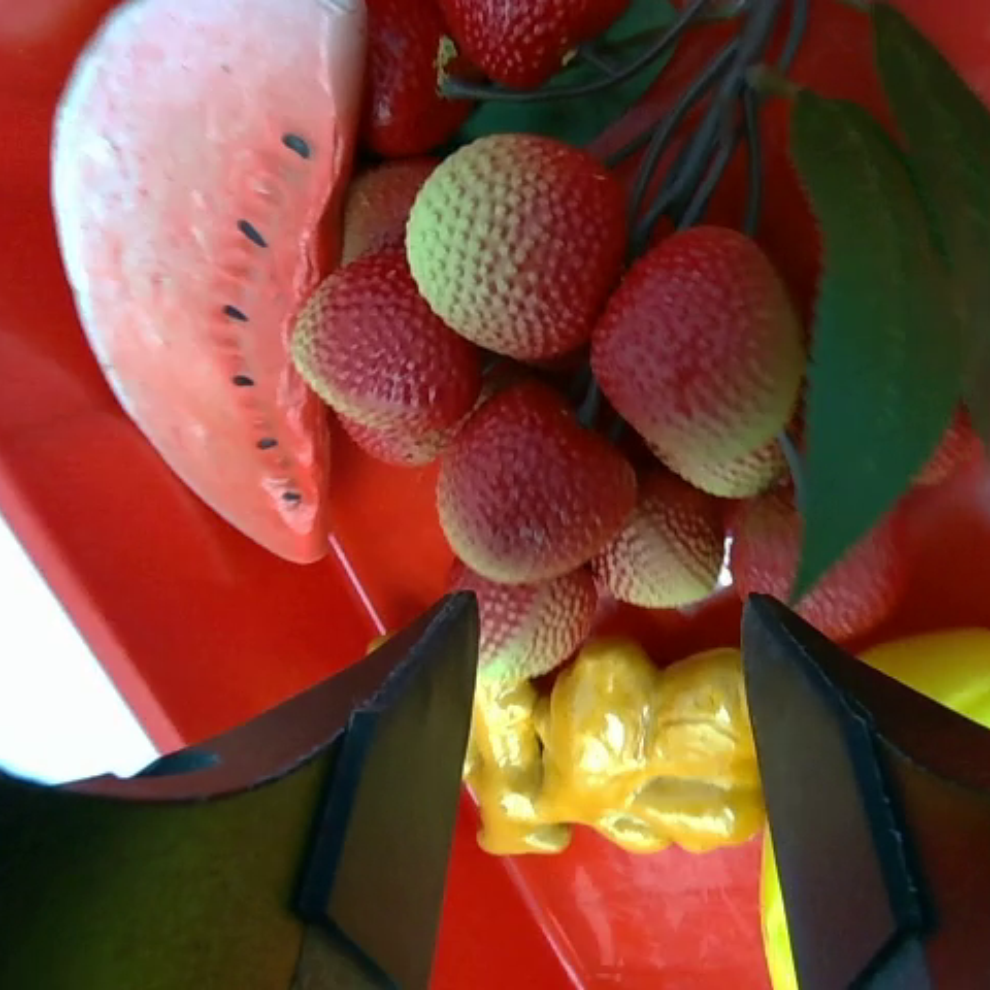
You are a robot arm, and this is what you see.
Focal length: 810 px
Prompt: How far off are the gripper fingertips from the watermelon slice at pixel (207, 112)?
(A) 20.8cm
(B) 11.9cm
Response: (B) 11.9cm

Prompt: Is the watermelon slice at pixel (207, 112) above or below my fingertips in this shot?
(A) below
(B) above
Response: (B) above

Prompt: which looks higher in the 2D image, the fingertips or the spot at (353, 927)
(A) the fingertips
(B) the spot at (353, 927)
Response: (A) the fingertips

